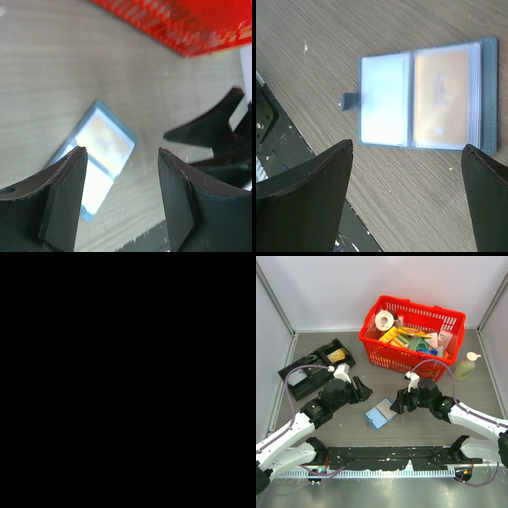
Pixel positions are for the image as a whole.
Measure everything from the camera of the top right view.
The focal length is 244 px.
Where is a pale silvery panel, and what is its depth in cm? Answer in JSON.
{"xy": [384, 100], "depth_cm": 25.8}
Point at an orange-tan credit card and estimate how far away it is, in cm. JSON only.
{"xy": [441, 97], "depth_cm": 22.9}
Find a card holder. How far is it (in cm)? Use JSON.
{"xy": [422, 101], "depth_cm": 24.0}
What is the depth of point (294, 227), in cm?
7.6
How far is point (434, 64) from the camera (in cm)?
23.3
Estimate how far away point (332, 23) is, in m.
0.323
